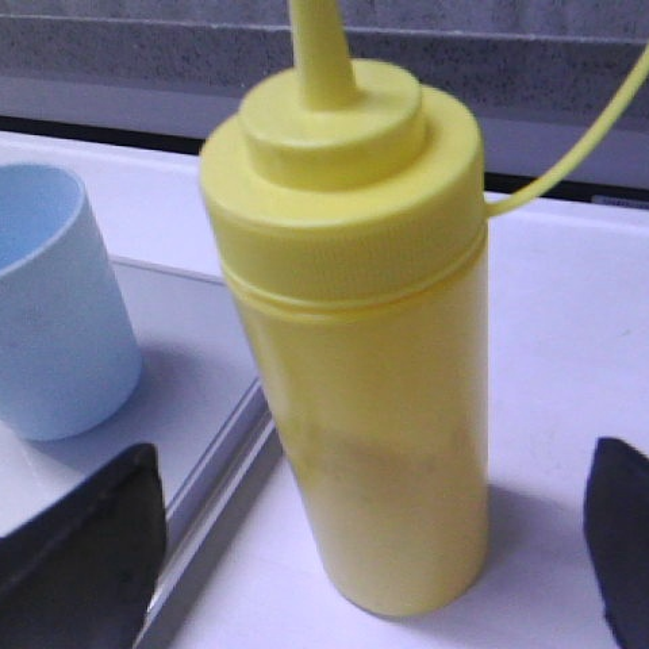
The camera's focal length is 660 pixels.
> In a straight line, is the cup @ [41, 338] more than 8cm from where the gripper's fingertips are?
yes
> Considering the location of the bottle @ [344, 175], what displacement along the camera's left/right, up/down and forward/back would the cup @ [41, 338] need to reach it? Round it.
10cm to the right / 3cm up / 9cm back
